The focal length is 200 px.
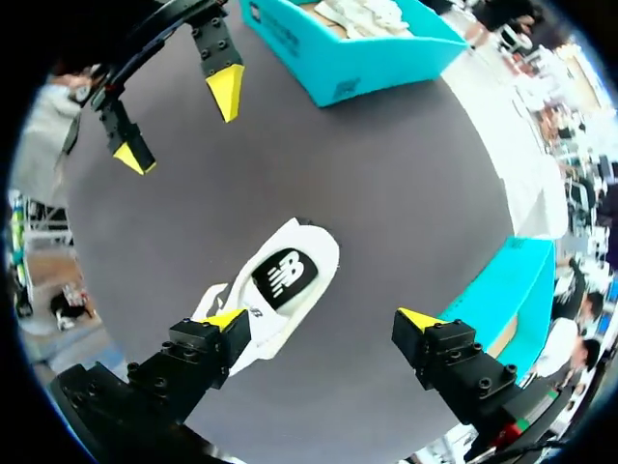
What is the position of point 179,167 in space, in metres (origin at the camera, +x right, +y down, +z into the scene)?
(-0.225, -0.109, 0.245)

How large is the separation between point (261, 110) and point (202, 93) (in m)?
0.130

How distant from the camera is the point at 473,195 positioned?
1.046 ft

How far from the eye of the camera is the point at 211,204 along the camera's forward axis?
25.7 centimetres

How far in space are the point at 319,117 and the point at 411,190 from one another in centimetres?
18.5

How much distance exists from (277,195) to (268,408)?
39.0 cm

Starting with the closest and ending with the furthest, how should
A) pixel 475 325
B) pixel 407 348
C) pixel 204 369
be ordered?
pixel 204 369 → pixel 407 348 → pixel 475 325

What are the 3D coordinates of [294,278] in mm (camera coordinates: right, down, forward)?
(-33, 49, 237)

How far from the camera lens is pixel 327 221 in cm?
28.1

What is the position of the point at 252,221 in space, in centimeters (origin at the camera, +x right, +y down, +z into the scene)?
(-9.7, -2.2, 26.7)

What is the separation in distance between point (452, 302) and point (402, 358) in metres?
0.143

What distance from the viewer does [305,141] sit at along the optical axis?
271 millimetres

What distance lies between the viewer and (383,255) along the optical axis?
295mm

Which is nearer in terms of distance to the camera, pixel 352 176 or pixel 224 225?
pixel 224 225

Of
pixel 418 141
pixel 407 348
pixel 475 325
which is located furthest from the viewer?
pixel 418 141

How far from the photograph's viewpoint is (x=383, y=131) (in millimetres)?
287

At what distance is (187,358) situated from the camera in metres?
0.053

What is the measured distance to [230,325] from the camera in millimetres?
85

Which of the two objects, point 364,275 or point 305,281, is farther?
point 364,275

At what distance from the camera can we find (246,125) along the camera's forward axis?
0.846 feet

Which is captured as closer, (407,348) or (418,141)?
(407,348)

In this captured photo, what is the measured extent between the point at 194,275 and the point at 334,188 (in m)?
0.245

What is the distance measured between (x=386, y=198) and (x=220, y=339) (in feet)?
0.919
